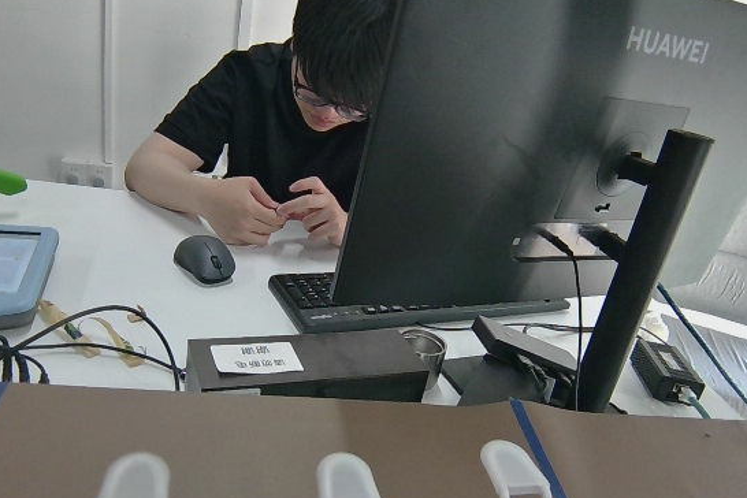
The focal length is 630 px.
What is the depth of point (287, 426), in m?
0.468
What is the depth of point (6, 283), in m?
0.705
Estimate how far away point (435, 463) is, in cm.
46.1
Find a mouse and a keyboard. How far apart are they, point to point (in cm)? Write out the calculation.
Mouse: pixel (203, 256), depth ≈ 86.0 cm
Keyboard: pixel (300, 292), depth ≈ 84.3 cm
Gap in the image plane ≈ 14.2 cm
Depth gap = 86.0 − 84.3 = 1.7 cm
Total distance = √(gap in the image plane² + depth gap²) = √(14.2² + 1.7²) = 14.3 cm
